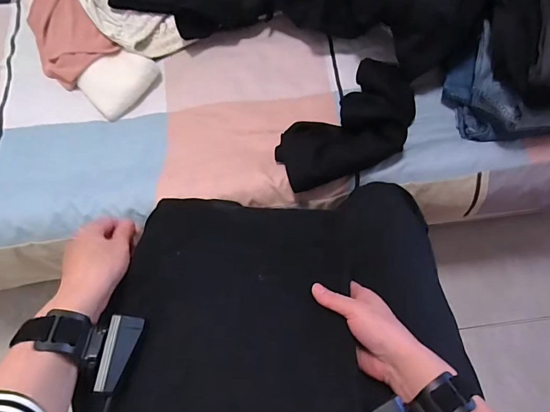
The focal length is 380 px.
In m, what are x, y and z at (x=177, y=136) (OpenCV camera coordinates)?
(-0.171, -0.123, 0.691)

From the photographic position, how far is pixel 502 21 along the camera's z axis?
1.833ft

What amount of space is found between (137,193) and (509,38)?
63.6 centimetres

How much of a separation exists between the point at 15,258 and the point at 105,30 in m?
0.428

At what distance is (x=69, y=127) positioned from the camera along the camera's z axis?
0.726 meters

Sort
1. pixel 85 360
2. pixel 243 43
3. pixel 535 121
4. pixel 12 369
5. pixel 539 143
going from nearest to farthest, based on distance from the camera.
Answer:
pixel 12 369 → pixel 85 360 → pixel 535 121 → pixel 539 143 → pixel 243 43

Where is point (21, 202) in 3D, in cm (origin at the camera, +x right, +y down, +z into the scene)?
(-40.1, -0.6, 64.5)

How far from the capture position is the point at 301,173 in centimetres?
58.9

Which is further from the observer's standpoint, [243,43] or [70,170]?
[243,43]

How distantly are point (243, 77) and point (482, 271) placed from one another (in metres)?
0.749

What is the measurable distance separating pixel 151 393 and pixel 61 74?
0.624 m

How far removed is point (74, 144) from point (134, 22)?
10.00 inches

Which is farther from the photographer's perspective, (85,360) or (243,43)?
(243,43)

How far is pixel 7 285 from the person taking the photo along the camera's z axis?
727mm

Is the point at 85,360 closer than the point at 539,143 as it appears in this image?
Yes

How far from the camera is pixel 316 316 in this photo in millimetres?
404

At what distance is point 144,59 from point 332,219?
0.513 m

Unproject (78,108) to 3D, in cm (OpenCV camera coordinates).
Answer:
(-35.7, -17.9, 73.3)

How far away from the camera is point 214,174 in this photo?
0.649 metres

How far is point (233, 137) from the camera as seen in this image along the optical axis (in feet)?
2.260

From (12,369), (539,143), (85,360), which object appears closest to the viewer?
(12,369)

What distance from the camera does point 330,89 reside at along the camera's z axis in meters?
0.718

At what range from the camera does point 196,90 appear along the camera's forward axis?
0.739 metres
